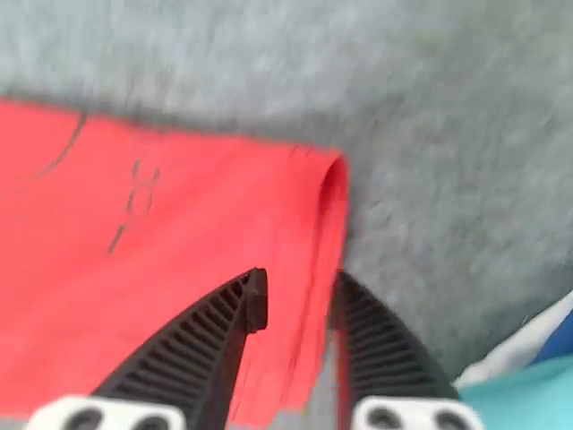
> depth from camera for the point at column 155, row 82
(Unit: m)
0.186
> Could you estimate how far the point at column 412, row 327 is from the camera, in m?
0.206
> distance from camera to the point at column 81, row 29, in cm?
18.2
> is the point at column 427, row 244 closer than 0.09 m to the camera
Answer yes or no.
no
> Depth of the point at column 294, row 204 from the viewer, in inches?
7.5
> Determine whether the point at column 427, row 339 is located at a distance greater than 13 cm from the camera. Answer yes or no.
yes
